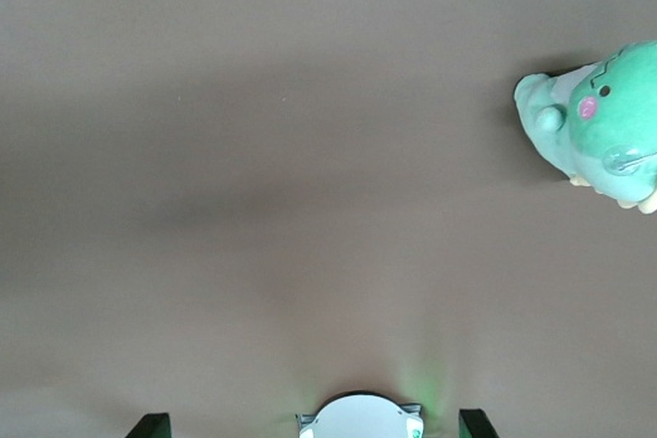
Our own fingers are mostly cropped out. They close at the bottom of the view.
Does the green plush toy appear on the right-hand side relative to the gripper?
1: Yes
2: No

1

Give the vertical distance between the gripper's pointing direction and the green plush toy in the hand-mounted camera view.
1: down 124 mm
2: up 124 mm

2

